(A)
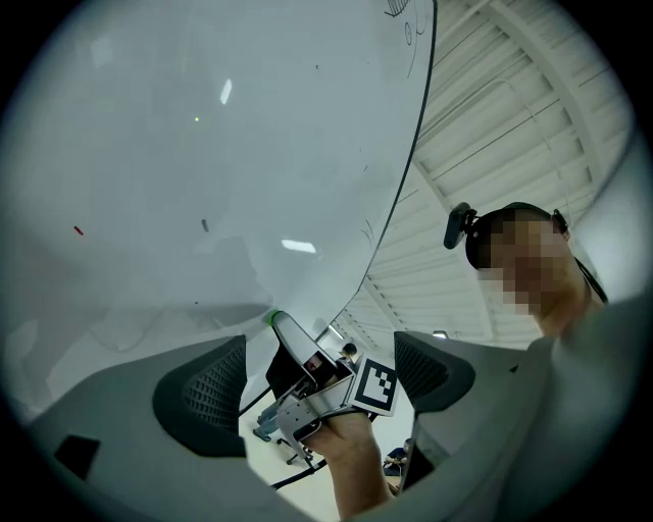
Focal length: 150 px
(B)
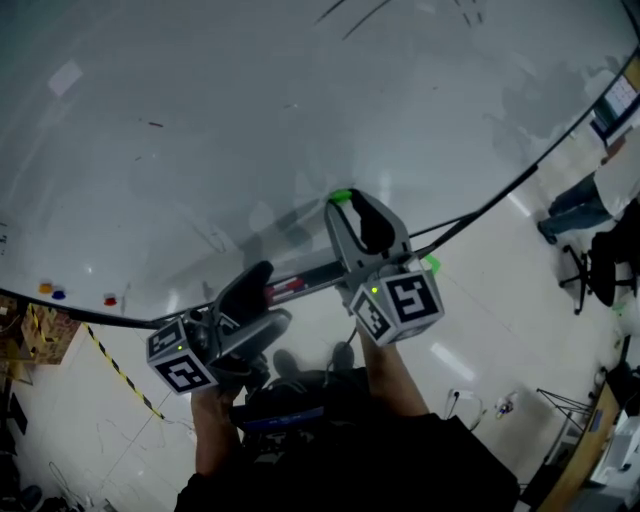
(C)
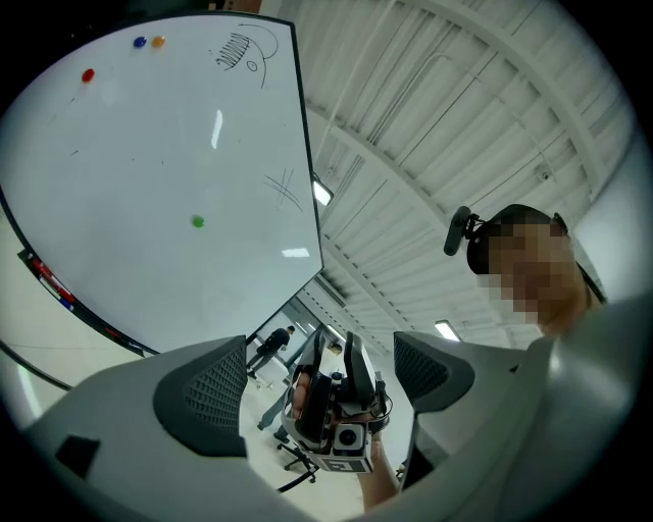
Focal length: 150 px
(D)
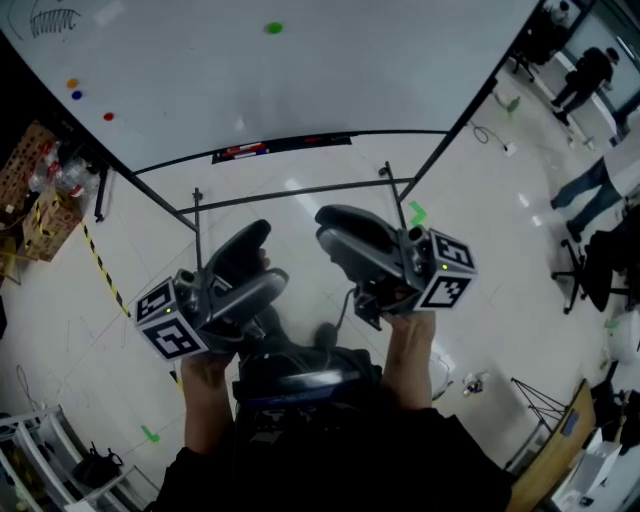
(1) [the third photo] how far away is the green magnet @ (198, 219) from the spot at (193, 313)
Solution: 0.32 metres
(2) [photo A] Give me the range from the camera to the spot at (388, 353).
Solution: 3.91 metres
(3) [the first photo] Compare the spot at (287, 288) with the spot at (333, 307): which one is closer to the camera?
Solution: The spot at (287, 288)
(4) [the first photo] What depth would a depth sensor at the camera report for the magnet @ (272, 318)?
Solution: 0.20 metres
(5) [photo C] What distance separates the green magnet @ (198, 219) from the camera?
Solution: 0.34 metres
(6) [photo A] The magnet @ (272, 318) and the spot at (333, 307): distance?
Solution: 0.41 metres
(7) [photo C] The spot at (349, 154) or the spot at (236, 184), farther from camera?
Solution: The spot at (349, 154)
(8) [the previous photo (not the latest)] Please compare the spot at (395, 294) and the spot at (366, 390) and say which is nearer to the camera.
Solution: The spot at (366, 390)
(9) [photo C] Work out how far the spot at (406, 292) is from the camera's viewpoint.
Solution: 2.30 metres
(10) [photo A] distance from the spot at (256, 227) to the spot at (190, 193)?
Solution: 0.06 metres
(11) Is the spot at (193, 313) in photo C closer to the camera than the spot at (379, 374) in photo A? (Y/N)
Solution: N
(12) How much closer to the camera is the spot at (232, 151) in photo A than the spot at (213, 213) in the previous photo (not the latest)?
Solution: 0.30 metres
